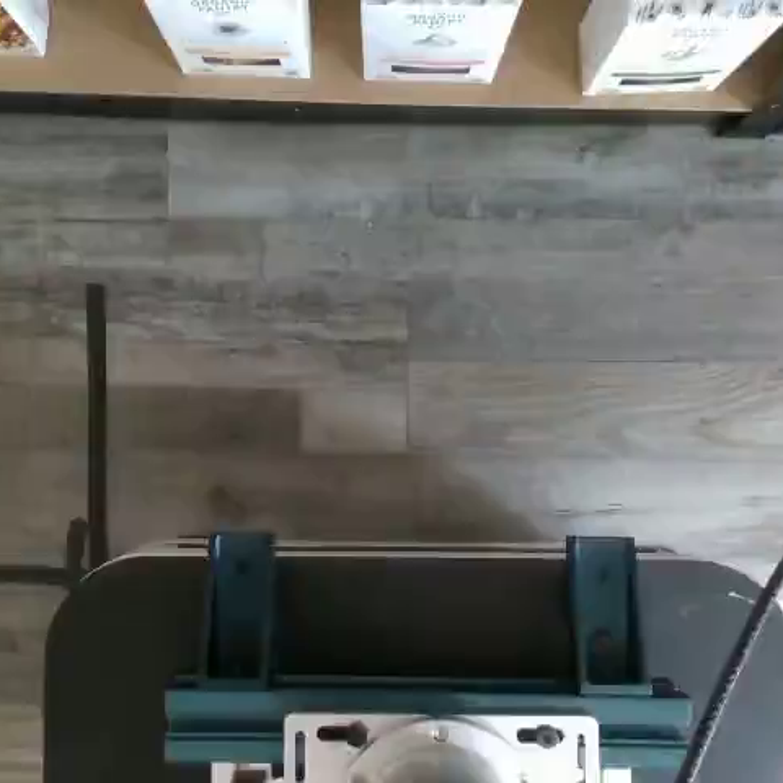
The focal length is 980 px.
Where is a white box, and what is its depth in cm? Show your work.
Position in the image: (640, 44)
Edges: (581, 47), (759, 47)
Size in the image = 759 - 581 = 178 px
Actual size: about 15.1 cm
Distance from the camera = focal length * actual size / size in the image = 980 * 15.1 / 178 = 83.1 cm
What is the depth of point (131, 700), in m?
0.67
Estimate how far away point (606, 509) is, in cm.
98.7
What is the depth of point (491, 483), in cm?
99.0
